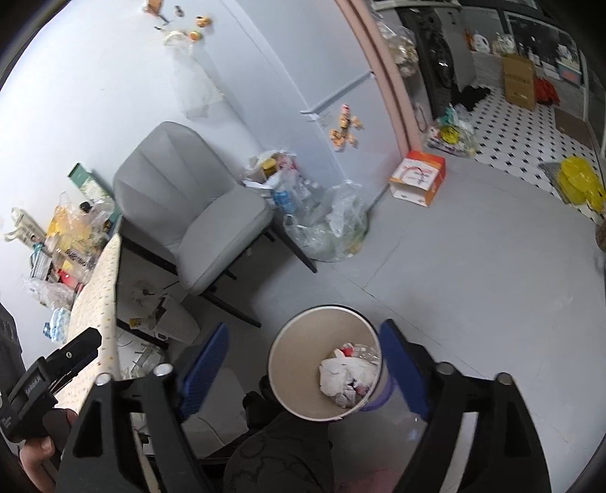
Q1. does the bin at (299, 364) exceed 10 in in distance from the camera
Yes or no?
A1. yes

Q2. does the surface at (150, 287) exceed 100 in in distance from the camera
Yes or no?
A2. no

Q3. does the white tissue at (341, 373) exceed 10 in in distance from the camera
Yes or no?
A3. yes

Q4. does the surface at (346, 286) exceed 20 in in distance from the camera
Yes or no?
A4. yes

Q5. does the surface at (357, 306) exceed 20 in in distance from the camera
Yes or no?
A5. yes

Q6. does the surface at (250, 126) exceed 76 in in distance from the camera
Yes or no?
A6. no

